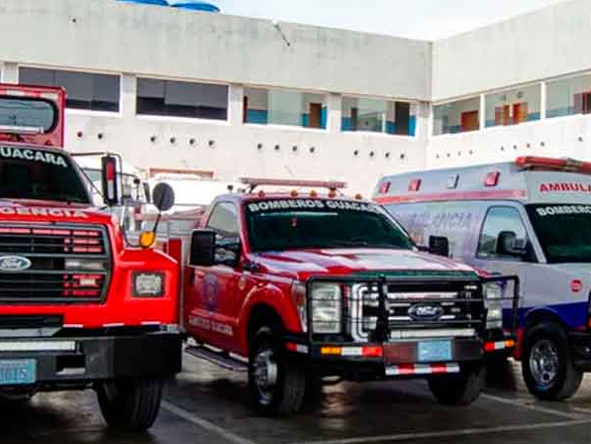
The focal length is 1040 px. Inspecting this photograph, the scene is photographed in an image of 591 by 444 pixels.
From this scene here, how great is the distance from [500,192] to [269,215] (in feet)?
10.5

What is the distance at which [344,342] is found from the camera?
8.52 meters

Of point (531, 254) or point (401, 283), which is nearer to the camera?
point (401, 283)

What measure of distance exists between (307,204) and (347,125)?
2213 centimetres

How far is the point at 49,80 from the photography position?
2854 centimetres

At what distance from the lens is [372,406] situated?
1007cm

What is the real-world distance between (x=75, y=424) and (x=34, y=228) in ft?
7.06

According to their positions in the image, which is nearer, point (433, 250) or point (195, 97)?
point (433, 250)

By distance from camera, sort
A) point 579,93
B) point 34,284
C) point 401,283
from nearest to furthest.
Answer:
point 34,284 < point 401,283 < point 579,93

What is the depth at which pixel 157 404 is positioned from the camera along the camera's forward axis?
26.8 feet

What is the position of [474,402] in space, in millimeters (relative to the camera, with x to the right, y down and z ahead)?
(1776, 1791, 10320)

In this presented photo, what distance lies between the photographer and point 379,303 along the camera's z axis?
28.1 feet

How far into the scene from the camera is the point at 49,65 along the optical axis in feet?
92.9

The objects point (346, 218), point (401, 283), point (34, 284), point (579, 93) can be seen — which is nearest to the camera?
point (34, 284)

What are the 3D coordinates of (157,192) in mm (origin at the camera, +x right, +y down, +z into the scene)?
(-1160, -246, 8750)

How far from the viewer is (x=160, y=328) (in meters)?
7.65

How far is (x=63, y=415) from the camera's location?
9.08 metres

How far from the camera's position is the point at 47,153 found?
9205mm

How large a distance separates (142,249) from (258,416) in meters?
2.22

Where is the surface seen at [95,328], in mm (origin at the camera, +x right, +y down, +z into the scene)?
(-1428, 760, 7391)

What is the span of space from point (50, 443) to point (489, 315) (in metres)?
3.93

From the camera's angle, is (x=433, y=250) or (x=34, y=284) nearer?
(x=34, y=284)

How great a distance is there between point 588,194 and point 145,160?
1910cm
